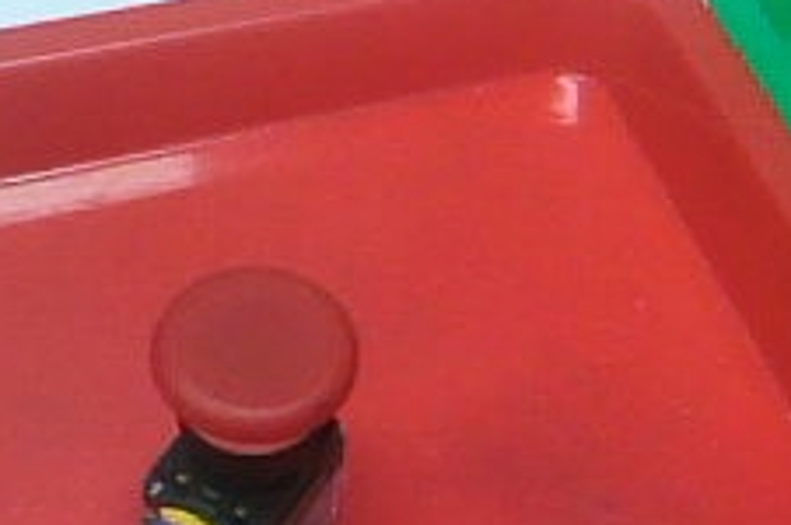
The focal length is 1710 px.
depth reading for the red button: 12.4 inches
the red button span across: 1.4 inches
